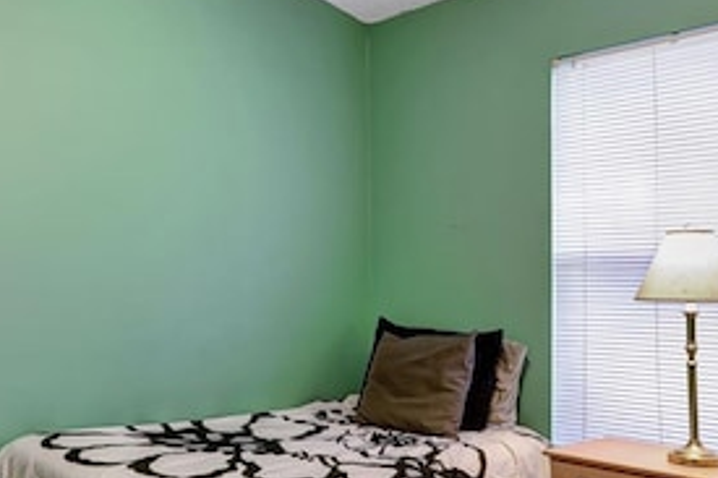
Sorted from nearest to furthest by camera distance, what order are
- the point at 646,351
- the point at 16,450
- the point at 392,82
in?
the point at 16,450
the point at 646,351
the point at 392,82

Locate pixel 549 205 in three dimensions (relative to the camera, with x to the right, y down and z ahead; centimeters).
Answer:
(71, -13, 358)

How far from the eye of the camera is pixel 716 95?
3.15 meters

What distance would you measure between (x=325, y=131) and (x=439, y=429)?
4.85 ft

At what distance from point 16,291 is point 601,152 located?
2168 mm

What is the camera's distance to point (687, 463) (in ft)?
8.89

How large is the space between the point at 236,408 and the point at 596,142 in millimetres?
1722

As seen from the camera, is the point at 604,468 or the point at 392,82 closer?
the point at 604,468

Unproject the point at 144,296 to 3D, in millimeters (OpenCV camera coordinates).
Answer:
(-820, 219, 3309)

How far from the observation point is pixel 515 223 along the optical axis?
3.68 meters

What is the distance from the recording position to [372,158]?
13.8 feet

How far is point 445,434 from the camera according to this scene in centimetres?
322

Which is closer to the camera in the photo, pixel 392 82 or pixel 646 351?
pixel 646 351

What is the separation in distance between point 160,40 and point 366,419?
167cm

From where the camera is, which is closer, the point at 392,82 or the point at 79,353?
the point at 79,353

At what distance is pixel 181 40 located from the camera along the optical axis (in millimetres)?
3484

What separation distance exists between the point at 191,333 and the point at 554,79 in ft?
5.58

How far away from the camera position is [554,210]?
3581 millimetres

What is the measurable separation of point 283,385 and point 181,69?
4.59ft

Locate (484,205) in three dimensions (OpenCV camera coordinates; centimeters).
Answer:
(49, -13, 378)

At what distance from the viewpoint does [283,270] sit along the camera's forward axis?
3.83m

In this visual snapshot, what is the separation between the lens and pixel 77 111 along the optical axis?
10.3ft

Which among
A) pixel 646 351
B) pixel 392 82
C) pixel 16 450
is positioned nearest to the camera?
pixel 16 450
